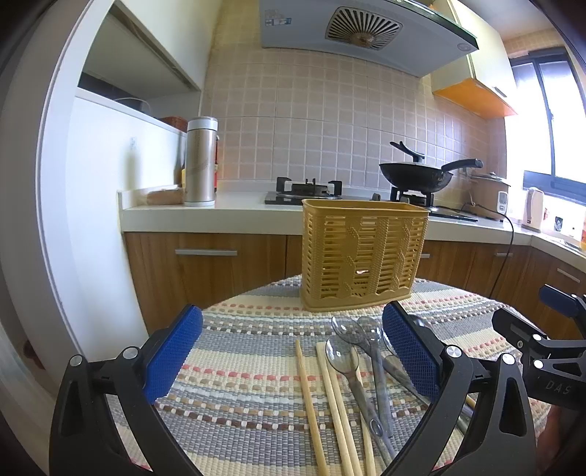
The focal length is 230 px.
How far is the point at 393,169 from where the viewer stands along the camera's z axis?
2.434 feet

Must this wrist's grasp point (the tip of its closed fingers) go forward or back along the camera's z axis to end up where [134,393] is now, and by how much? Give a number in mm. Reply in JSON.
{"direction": "back", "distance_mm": 87}

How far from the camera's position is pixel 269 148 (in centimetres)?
96.5

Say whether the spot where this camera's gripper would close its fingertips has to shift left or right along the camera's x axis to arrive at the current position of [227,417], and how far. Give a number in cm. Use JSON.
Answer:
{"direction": "left", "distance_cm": 5.5}

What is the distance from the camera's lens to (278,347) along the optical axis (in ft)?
0.771

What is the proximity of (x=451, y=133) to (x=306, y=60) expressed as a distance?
0.936 metres

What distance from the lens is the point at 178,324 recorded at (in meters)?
0.086

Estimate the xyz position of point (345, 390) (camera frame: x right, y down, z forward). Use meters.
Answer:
(0.050, 0.139, 0.176)

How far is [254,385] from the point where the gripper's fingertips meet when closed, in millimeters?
118

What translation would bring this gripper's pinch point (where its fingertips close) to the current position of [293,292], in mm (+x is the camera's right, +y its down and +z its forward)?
(1, 45, 224)

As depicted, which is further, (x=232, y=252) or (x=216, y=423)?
(x=232, y=252)

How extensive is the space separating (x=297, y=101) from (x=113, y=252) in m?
0.958

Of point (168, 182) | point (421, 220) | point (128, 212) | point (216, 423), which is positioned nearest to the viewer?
point (216, 423)

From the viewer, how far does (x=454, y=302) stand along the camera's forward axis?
0.999ft

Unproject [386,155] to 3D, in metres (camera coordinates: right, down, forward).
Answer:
(0.477, -0.443, 1.013)

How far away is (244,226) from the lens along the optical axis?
0.446 meters

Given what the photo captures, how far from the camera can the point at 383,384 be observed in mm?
175

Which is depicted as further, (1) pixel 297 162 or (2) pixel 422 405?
(1) pixel 297 162

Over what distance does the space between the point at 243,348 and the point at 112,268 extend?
390 millimetres

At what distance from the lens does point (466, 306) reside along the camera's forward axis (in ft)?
0.947

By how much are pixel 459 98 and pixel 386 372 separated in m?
1.483

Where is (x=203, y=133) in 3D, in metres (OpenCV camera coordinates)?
(-0.194, -0.236, 0.417)

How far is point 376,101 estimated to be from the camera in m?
0.928

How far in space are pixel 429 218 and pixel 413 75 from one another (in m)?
1.018

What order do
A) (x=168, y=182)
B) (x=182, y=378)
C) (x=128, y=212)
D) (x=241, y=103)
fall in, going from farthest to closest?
(x=241, y=103)
(x=168, y=182)
(x=128, y=212)
(x=182, y=378)

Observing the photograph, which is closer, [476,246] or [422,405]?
[422,405]

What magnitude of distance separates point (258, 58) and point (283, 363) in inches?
47.45
